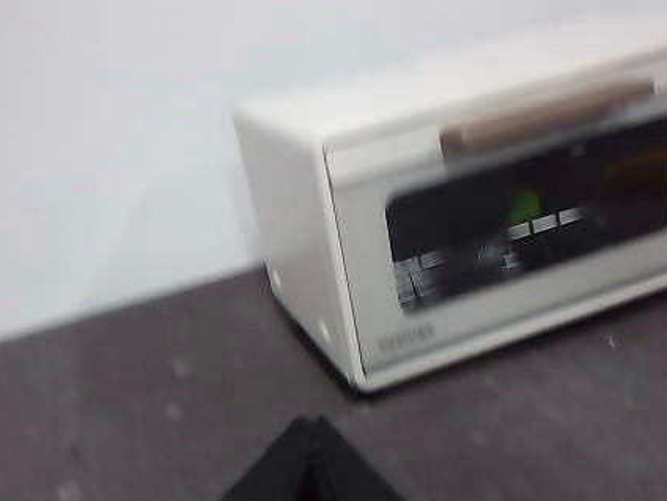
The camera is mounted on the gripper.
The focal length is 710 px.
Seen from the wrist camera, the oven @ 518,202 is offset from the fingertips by 5.5 inches right.
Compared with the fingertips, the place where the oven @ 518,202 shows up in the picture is higher.
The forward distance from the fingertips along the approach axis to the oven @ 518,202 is 14.4 inches.
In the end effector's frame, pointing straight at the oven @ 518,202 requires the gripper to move down.
